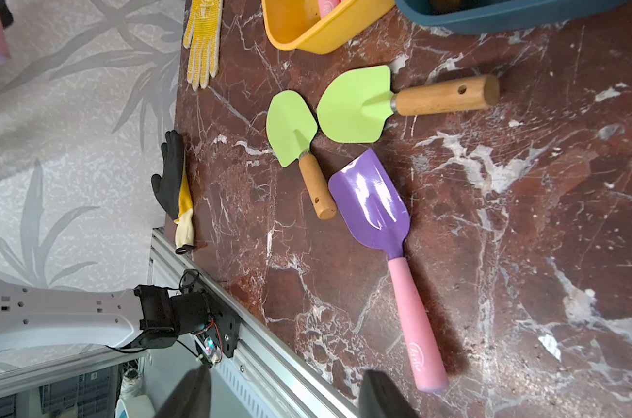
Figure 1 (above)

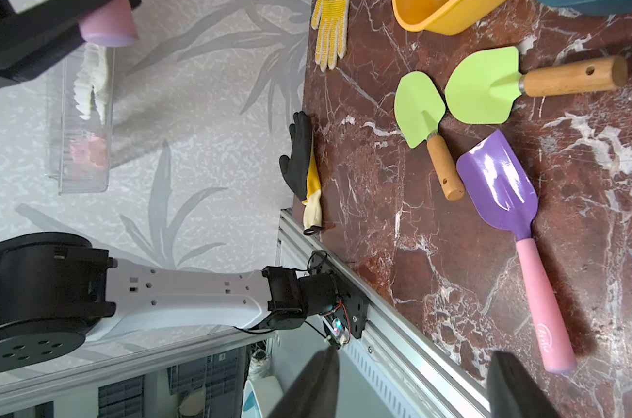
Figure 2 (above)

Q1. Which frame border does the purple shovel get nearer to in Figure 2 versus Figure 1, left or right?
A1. right

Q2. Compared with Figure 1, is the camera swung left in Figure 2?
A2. yes

